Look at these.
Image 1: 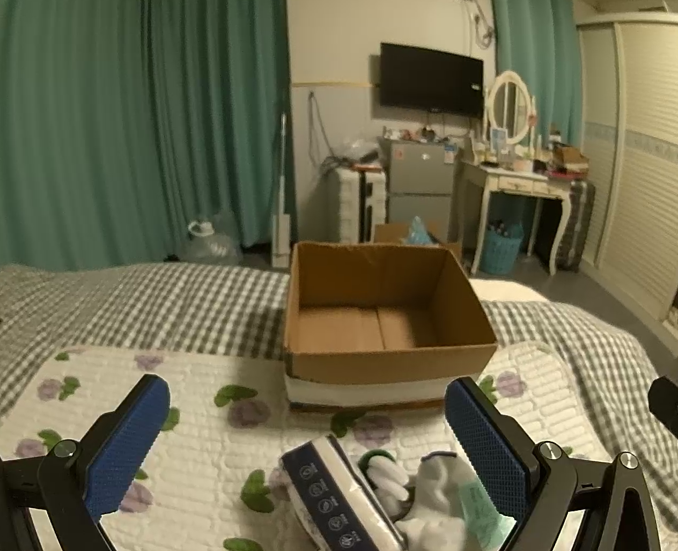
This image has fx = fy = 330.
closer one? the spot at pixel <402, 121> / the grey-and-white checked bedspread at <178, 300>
the grey-and-white checked bedspread at <178, 300>

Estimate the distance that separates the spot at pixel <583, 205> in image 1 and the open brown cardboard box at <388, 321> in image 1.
2.27 metres

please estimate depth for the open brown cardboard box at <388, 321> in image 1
0.47 metres

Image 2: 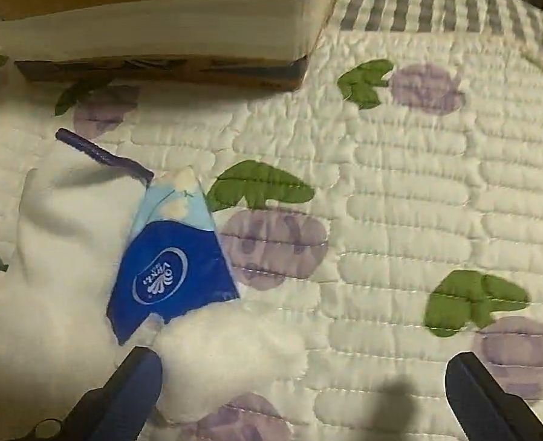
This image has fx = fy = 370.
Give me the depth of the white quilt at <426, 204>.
0.16 metres

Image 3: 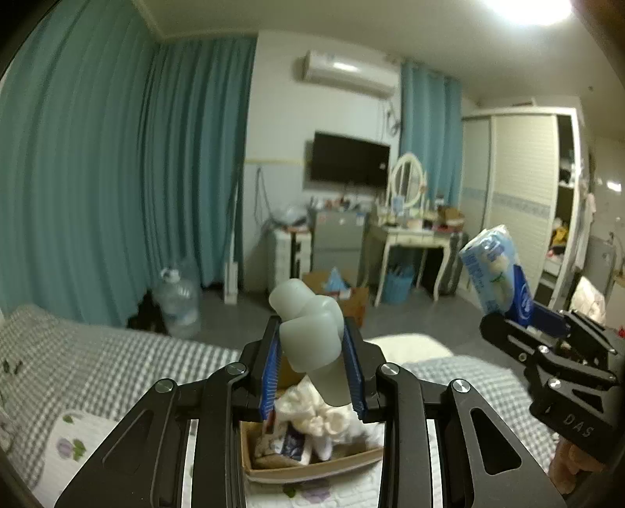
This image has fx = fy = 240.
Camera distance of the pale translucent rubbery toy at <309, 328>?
0.10 metres

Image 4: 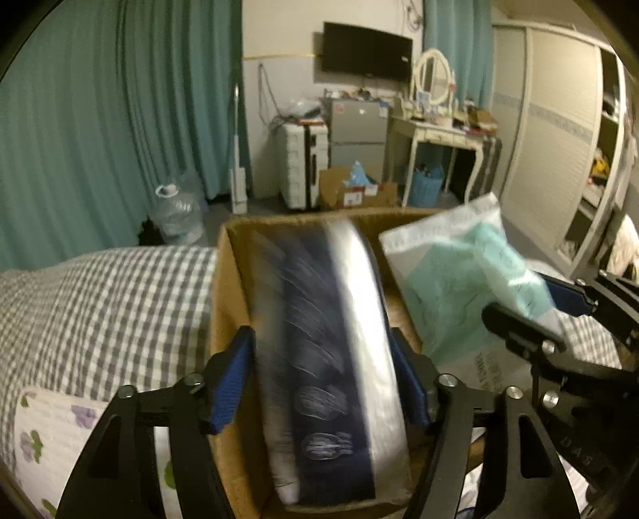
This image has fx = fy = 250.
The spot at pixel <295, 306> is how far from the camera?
0.10 metres

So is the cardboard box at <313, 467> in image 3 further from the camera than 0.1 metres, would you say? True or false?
true

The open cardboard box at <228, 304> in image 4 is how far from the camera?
0.15 metres

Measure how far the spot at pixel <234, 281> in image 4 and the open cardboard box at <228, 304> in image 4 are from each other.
0.03 metres

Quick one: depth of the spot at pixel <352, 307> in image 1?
0.49 metres

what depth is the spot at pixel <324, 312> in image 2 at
0.14 metres

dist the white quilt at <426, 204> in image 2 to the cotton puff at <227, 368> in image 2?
0.11 metres

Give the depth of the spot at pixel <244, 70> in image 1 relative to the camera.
1.77 metres

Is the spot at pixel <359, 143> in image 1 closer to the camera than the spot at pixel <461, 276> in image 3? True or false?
true

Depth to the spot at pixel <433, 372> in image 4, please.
0.07 metres

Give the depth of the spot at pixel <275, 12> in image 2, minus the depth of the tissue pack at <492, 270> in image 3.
0.04 metres

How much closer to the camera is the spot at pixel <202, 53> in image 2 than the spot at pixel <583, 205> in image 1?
1.67 metres

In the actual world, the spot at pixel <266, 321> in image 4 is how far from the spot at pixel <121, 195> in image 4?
1.77 metres

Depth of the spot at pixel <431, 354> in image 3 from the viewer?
0.57 metres

